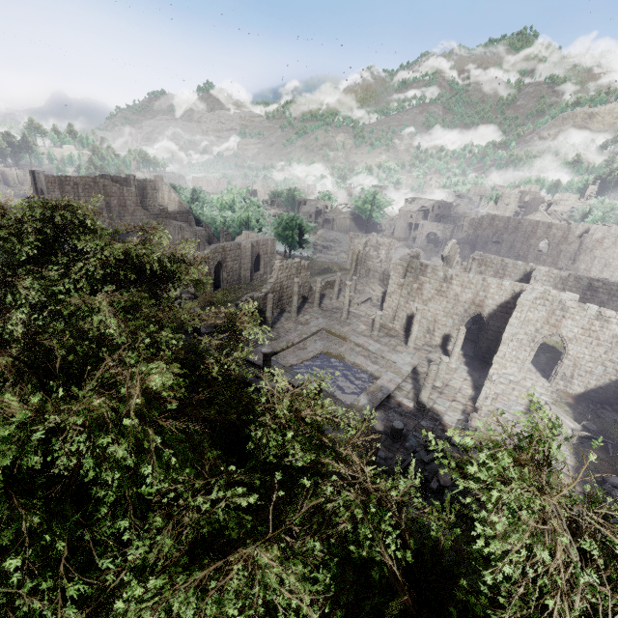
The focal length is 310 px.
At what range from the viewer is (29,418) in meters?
3.46

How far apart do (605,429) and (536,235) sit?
53639 mm

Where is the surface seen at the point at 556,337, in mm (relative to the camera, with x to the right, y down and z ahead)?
(24247, 2789, 30250)

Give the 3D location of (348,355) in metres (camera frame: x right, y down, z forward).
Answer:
(3.19, 3.82, 25.19)

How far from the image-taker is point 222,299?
37000mm

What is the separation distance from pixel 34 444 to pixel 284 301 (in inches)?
1136

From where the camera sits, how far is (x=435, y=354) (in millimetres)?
26250

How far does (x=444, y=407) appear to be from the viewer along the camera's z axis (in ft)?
65.8

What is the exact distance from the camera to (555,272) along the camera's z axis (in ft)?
95.0

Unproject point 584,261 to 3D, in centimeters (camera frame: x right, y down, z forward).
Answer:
(5024, -871, 5631)

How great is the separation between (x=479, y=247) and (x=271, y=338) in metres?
60.6

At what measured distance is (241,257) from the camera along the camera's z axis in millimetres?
41312

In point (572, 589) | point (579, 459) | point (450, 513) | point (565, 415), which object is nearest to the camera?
point (572, 589)

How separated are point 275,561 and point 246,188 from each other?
66.9 metres

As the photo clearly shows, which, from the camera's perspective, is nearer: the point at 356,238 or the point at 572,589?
the point at 572,589

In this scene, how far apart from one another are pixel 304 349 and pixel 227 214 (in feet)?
140

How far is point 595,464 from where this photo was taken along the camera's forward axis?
55.1ft

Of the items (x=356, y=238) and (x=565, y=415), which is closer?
(x=565, y=415)

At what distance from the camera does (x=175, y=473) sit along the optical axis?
420 cm

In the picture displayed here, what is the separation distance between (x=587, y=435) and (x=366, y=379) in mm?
13137

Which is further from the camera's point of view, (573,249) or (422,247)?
(422,247)

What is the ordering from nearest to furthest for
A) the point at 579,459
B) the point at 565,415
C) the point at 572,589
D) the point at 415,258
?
the point at 572,589 < the point at 579,459 < the point at 565,415 < the point at 415,258

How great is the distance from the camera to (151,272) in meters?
15.7
